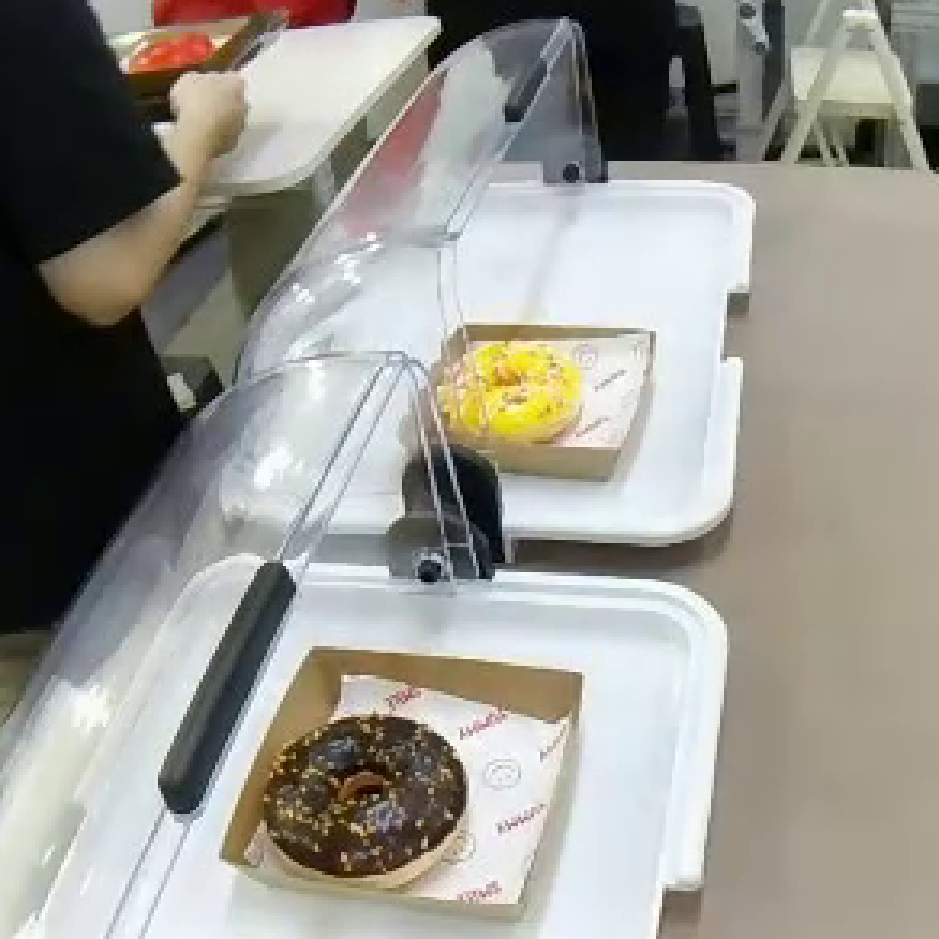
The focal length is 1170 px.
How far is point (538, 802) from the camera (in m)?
0.534
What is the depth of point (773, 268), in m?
0.875
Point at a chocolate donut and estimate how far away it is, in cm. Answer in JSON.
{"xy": [368, 799], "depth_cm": 51.1}
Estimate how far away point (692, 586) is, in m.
0.636
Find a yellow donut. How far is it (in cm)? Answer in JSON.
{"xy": [516, 390], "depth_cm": 71.6}
